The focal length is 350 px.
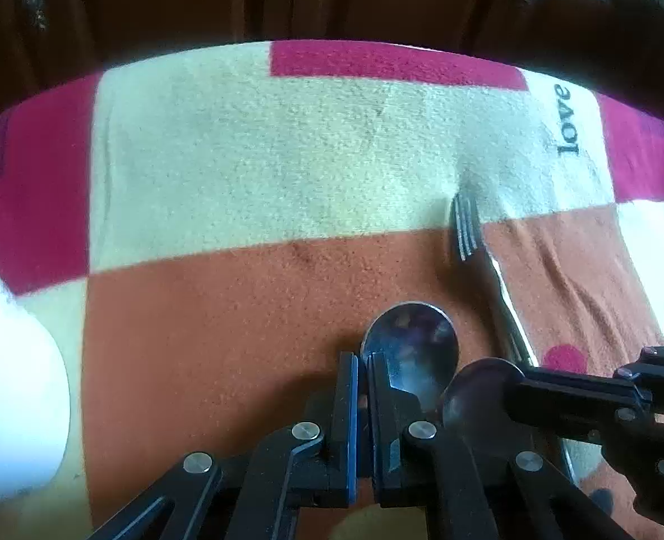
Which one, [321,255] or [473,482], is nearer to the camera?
[473,482]

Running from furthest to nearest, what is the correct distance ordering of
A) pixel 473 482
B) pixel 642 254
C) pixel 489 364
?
pixel 642 254 > pixel 489 364 > pixel 473 482

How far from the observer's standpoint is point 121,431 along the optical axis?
0.11 m

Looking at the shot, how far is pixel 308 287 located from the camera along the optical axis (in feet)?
0.48

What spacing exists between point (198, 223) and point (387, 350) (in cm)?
10.0

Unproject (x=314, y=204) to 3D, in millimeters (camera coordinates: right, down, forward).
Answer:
(-8, -30, 160)

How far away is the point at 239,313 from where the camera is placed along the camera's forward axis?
0.14 meters

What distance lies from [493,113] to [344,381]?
0.575 ft

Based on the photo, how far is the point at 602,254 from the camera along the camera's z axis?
180 millimetres

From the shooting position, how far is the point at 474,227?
0.547 feet

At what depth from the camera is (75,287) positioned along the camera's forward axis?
0.13 metres

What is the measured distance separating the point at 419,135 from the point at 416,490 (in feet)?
0.54

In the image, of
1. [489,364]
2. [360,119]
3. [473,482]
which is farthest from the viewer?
[360,119]

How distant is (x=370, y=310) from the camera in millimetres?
146

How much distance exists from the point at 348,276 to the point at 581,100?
226mm

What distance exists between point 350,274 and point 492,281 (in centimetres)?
6.8

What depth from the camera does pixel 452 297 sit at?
6.02 inches

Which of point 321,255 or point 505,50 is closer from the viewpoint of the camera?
point 321,255

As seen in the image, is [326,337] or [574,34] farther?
[574,34]

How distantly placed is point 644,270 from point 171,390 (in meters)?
0.31

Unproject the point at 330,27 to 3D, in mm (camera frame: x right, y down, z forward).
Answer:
(-11, -403, 473)

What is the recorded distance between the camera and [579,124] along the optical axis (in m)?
0.19

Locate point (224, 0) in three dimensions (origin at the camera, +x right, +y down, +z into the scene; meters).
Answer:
(-0.173, -0.410, 0.391)
